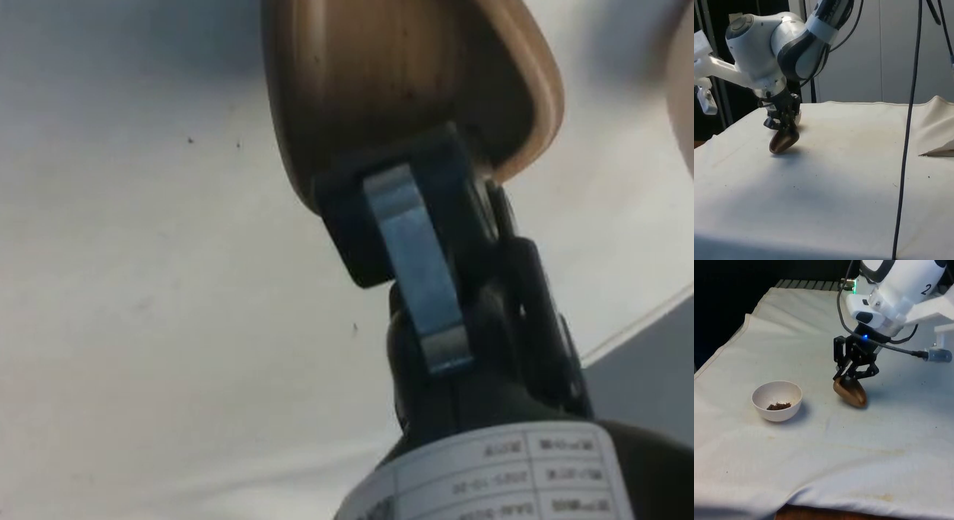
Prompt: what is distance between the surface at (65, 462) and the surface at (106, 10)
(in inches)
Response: 10.9

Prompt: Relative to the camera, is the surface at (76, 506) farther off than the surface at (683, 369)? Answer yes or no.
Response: No.

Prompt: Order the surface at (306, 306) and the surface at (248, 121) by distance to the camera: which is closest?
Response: surface at (248, 121)

